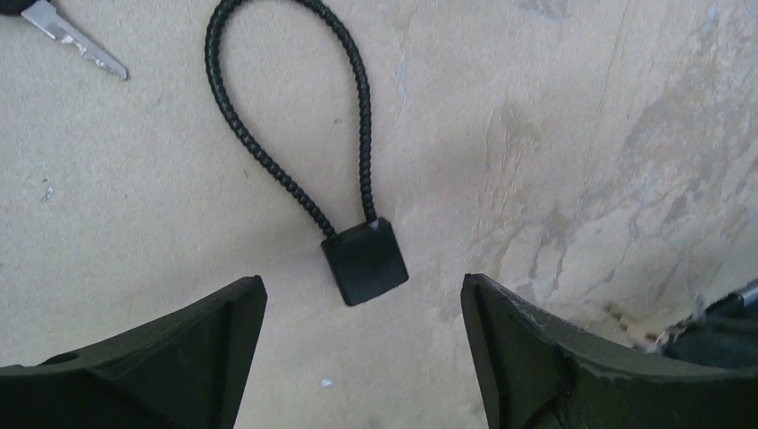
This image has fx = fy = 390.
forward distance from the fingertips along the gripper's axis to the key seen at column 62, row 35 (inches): 2.1
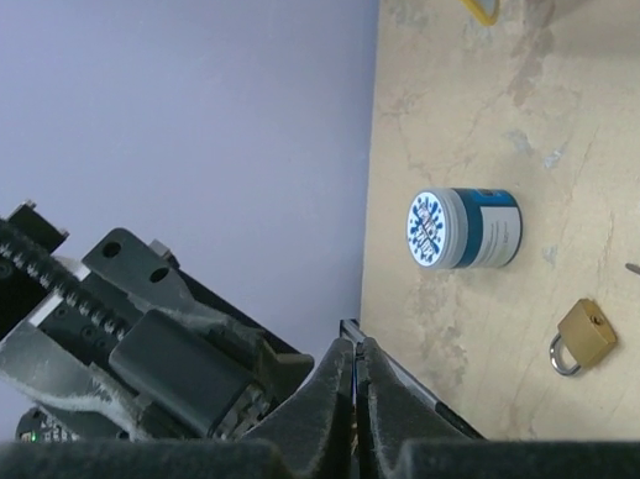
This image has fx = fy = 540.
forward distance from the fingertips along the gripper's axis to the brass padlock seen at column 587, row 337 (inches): 4.5
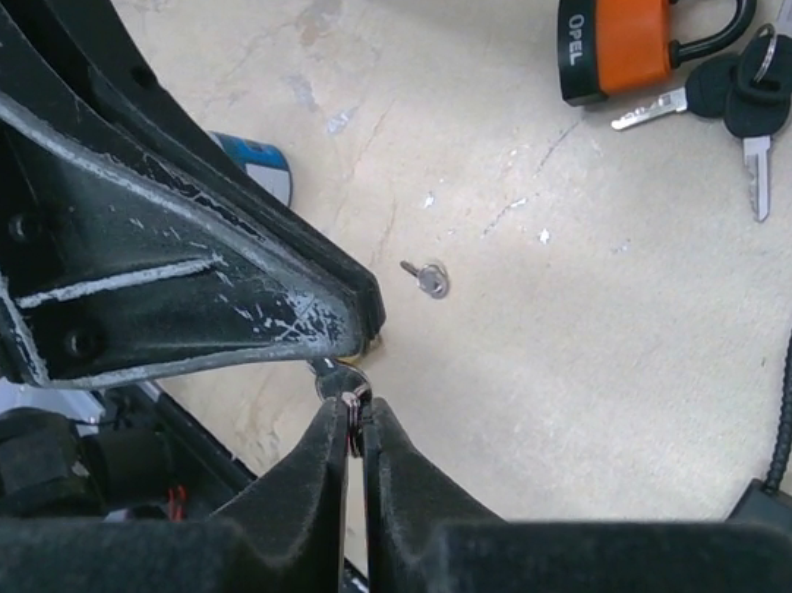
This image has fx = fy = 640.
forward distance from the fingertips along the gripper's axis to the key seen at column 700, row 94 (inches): 6.0
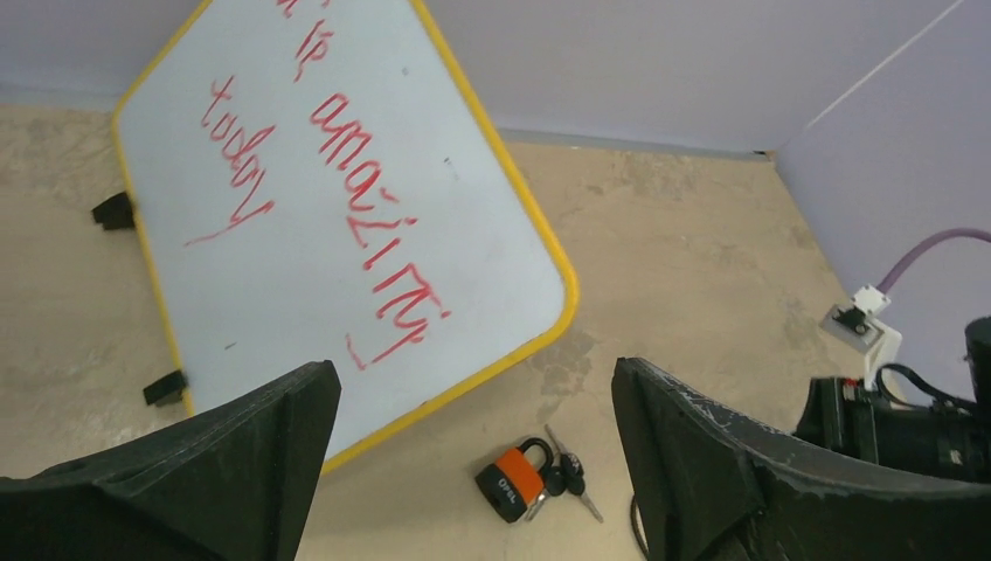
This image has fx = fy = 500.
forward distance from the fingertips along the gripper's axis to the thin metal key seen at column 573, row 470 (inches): 3.7
